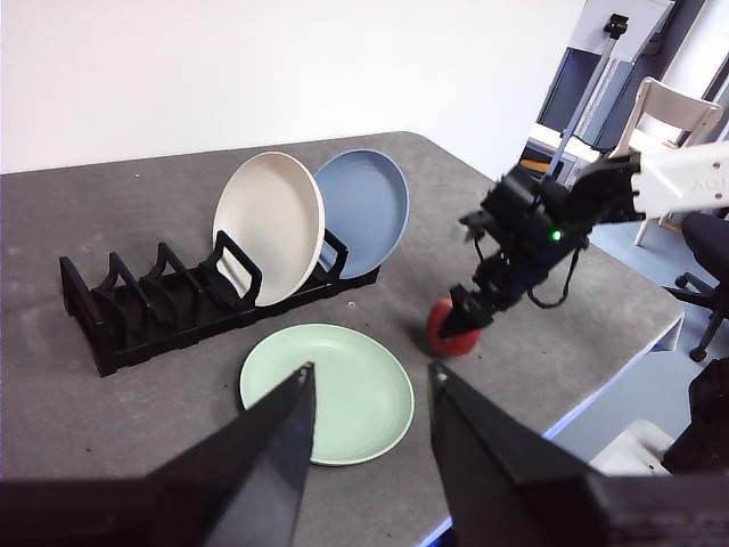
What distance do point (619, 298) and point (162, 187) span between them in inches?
32.44

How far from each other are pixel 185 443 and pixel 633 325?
0.732 meters

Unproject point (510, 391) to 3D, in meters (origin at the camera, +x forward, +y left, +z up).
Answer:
(0.690, -0.184, -0.156)

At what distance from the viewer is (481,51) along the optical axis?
1.339 meters

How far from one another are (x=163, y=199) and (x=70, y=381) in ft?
1.239

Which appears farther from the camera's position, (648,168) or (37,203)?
(37,203)

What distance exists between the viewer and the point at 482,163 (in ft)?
5.552

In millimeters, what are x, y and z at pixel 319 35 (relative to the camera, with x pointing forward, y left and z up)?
(1006, 103, 462)

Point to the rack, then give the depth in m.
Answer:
[124, 318], 0.593 m

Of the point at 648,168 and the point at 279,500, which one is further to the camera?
the point at 648,168

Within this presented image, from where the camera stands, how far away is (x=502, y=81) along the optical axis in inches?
58.39

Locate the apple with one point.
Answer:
(453,344)

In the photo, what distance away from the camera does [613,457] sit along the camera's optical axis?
0.633m

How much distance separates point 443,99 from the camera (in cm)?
136.8

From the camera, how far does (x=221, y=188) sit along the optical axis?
91.2 cm

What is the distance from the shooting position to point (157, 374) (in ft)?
1.895

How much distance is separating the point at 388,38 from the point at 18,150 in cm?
73.6

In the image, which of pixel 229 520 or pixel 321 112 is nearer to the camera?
pixel 229 520

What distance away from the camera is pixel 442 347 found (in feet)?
2.272
